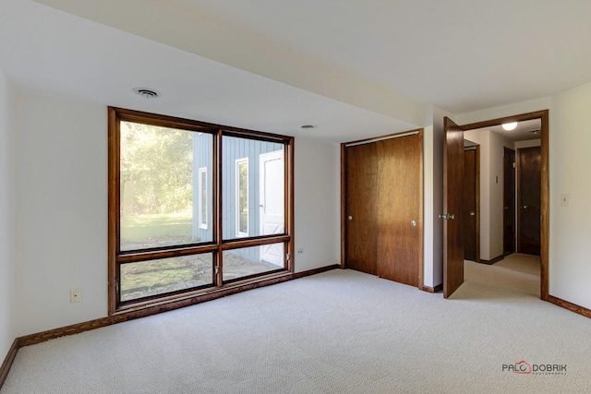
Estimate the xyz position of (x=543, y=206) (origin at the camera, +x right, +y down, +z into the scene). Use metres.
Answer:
(2.70, 0.10, 3.21)

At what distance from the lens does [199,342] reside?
2.33 m

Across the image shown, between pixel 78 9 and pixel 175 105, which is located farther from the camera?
pixel 175 105

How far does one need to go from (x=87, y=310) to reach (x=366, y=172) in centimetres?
359

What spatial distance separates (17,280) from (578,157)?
506 cm

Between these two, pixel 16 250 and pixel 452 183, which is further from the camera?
pixel 452 183

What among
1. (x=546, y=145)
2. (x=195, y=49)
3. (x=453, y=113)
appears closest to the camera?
(x=195, y=49)

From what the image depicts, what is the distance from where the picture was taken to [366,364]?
2.03m

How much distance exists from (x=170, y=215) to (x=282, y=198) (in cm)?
152

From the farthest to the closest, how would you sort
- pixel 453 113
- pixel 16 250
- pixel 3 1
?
pixel 453 113 > pixel 16 250 > pixel 3 1

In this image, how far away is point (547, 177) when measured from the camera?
316 cm

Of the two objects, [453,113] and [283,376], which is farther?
[453,113]

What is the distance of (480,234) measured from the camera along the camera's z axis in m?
5.07

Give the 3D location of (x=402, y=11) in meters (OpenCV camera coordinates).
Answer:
(0.61, -1.06, 1.68)

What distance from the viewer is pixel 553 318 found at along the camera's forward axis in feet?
8.96

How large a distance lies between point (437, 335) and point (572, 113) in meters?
2.59

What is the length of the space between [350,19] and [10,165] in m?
2.56

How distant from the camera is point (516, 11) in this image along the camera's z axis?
1683mm

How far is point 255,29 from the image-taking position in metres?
1.89

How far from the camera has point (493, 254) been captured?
16.6ft

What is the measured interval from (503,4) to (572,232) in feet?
8.38

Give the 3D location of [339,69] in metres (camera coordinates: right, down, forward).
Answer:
(0.37, -1.08, 2.49)

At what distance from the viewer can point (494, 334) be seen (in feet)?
7.99
